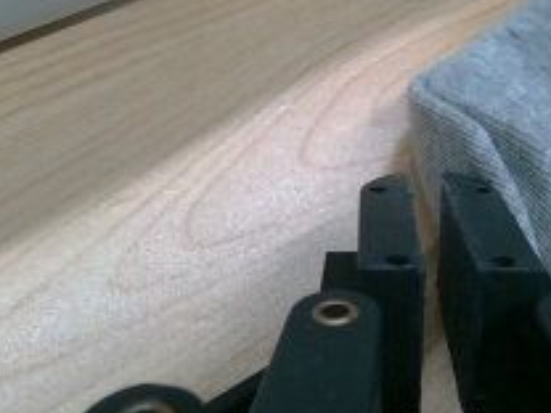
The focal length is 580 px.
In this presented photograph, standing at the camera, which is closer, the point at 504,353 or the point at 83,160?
the point at 504,353

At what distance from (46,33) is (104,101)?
2.5cm

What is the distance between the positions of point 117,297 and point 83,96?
4.8cm

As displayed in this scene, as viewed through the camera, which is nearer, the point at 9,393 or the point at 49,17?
the point at 9,393

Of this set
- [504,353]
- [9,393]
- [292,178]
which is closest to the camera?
[504,353]

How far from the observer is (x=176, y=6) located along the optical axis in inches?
5.79

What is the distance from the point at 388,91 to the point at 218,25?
4.5 centimetres

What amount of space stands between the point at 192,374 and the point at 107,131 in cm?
5.5

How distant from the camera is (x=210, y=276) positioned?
11.2 cm

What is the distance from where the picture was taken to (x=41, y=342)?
0.344ft

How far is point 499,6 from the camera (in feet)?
0.510

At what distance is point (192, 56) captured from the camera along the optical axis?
139 millimetres

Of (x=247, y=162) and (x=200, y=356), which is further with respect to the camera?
(x=247, y=162)

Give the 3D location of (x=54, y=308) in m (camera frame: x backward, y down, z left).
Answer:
(-0.108, 0.018, 0.038)

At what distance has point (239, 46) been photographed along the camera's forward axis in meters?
0.142

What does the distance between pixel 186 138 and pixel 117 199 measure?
19 mm

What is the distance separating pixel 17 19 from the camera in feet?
0.430

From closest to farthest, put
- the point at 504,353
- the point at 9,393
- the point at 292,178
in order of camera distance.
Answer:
the point at 504,353 < the point at 9,393 < the point at 292,178

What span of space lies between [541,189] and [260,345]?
0.057 metres

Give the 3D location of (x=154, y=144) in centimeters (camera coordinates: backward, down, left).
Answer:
(-12.6, -1.3, 2.5)

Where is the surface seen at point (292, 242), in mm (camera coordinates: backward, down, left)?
(-116, 7, -4)

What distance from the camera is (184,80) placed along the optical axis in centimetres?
13.5

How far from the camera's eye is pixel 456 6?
15.4 cm
